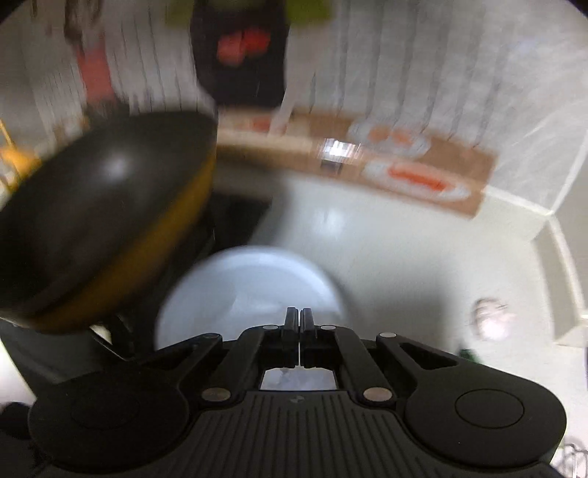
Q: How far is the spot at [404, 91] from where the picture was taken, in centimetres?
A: 30.1
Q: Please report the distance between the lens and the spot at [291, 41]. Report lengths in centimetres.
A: 29.3
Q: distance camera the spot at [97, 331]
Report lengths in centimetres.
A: 20.3
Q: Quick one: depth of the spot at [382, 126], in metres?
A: 0.346
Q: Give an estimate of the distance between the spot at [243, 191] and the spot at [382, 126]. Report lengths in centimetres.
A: 21.3
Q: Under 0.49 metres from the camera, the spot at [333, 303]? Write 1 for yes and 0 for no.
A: 1
